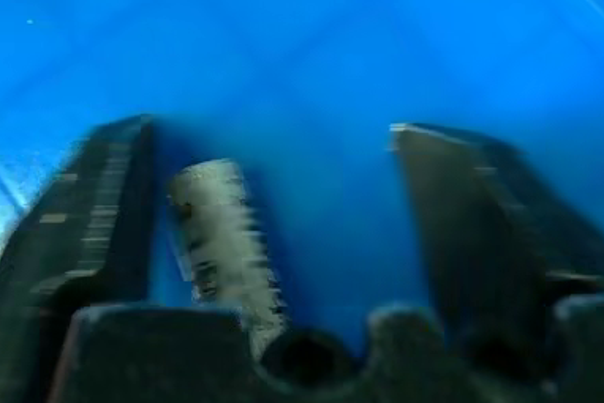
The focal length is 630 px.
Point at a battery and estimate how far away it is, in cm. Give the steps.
Position in the image: (230, 267)
Endpoints: (188, 272), (264, 249)
Size in the image = √((264 − 188)² + (272 − 249)²) = 79 px
Actual size ≈ 1.2 cm
Distance = focal length × actual size / size in the image = 630 × 1.2 / 79 = 9.6 cm
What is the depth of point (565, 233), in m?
0.072
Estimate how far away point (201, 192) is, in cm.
9.9
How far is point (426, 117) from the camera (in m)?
0.105
